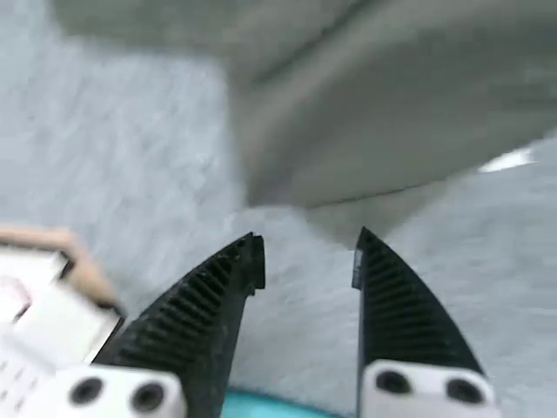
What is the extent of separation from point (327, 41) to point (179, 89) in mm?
74

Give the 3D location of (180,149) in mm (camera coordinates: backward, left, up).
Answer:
(-211, 50, 29)

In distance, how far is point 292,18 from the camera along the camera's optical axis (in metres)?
0.173

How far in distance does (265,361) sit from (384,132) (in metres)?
0.190

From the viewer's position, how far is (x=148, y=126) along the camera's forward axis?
206 millimetres

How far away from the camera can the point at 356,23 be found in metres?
0.172

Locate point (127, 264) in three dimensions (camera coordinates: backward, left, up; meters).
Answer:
(-0.256, 0.095, -0.039)

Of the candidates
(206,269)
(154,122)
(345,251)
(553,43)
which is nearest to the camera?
(206,269)

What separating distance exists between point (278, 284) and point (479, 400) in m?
0.184

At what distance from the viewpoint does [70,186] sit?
230 mm

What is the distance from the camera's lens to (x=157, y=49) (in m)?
0.185

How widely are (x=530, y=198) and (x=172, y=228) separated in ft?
0.645

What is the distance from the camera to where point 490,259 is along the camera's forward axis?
0.737 ft

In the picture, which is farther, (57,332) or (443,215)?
(57,332)

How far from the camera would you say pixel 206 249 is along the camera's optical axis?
24.3 centimetres

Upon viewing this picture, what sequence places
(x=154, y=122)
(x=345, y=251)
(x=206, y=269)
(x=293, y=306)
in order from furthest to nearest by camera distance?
(x=293, y=306), (x=345, y=251), (x=154, y=122), (x=206, y=269)

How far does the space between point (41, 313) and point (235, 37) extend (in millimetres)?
215

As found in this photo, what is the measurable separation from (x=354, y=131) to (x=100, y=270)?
0.611 ft

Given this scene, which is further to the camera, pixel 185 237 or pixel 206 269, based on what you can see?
pixel 185 237

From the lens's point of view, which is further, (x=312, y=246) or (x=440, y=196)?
(x=312, y=246)

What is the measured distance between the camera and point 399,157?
0.200 m

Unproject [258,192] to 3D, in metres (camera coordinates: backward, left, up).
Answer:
(-0.218, 0.009, 0.006)

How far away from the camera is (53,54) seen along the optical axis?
0.191 m
